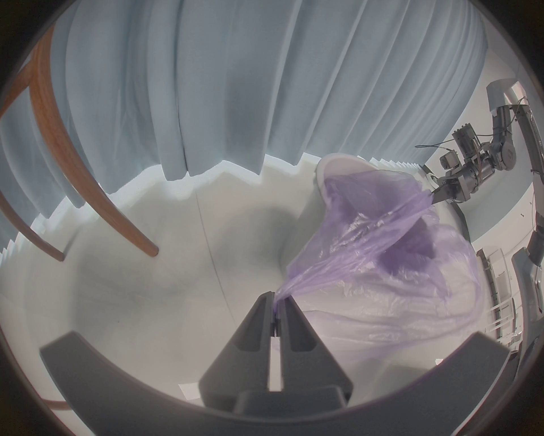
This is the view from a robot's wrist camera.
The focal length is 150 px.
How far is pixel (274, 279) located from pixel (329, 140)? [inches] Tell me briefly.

The distance separating pixel (274, 279) and pixel (329, 140) is roughly 22.4 inches.

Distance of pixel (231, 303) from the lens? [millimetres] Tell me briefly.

The distance from the camera to pixel (231, 303) is 267 millimetres.

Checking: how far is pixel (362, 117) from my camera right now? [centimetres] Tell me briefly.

From where the picture was taken, pixel (362, 117) is about 51.4 centimetres away.

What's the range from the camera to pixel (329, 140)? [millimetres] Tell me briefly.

Looking through the camera, pixel (329, 140) is about 547 millimetres away.

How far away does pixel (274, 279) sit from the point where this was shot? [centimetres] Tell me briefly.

The distance from the camera to pixel (274, 279) is 31.8 centimetres.

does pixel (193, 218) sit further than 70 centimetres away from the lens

no

